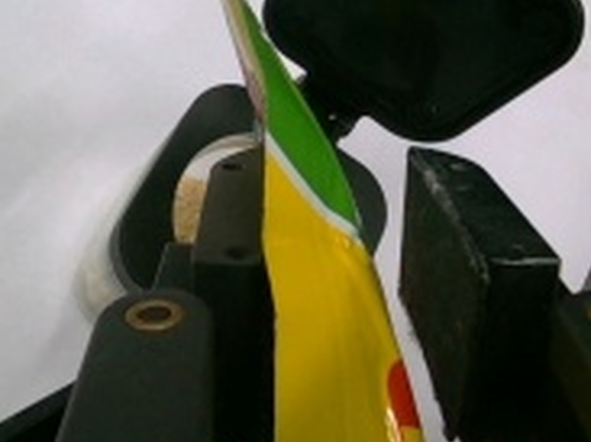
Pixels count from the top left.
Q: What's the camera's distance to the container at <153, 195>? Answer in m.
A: around 0.199 meters
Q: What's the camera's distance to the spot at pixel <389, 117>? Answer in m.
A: around 0.224 meters
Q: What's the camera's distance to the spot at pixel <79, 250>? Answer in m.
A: around 0.265 meters
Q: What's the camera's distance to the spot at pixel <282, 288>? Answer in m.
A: around 0.083 meters
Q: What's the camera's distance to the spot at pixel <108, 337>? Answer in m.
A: around 0.071 meters
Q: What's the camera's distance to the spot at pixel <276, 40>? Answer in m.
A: around 0.213 meters
